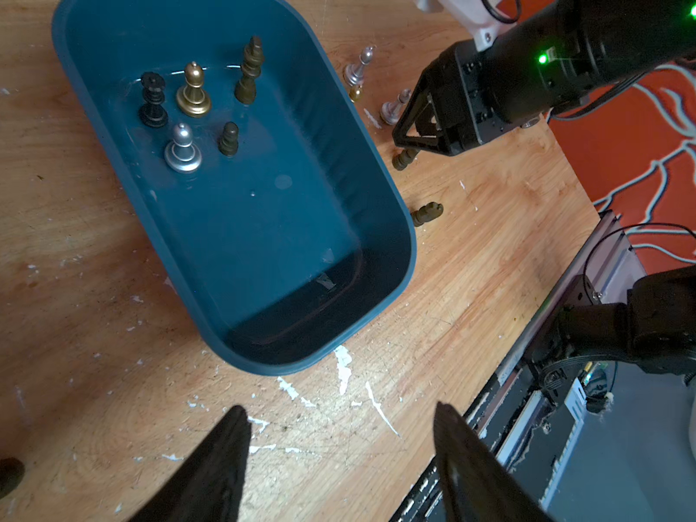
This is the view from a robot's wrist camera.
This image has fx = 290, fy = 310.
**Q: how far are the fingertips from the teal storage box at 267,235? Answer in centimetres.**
17 centimetres

